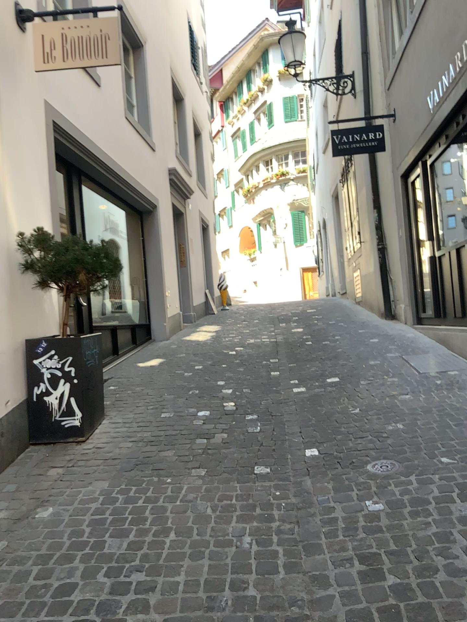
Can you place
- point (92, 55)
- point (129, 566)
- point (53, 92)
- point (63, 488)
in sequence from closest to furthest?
point (129, 566)
point (63, 488)
point (92, 55)
point (53, 92)

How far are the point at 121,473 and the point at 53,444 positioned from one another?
0.84 m

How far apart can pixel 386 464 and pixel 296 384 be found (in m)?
1.96

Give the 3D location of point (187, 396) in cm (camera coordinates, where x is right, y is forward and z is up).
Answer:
(-43, 474, -79)

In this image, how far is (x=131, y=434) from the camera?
381 cm

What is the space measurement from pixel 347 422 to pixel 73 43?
144 inches

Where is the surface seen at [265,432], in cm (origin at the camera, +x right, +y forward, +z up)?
(22, 369, -87)

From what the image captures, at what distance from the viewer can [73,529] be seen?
8.21 ft

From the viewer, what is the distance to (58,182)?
491 centimetres

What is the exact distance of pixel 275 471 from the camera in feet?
9.94

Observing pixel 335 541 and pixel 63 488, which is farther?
pixel 63 488

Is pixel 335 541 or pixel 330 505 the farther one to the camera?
pixel 330 505

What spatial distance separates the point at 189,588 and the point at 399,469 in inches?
54.3

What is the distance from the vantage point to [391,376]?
4.73 m

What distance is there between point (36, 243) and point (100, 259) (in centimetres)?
46

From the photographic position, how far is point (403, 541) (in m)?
2.19

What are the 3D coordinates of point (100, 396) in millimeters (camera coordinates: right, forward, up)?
(-1054, 4086, -680)

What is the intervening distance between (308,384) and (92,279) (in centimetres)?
217

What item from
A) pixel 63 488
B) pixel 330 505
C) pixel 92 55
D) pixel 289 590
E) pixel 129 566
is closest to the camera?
pixel 289 590

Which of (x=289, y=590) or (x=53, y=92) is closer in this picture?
(x=289, y=590)

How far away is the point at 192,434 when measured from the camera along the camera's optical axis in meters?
3.73

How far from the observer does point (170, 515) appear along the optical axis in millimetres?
2580

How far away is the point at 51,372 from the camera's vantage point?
3.74 meters
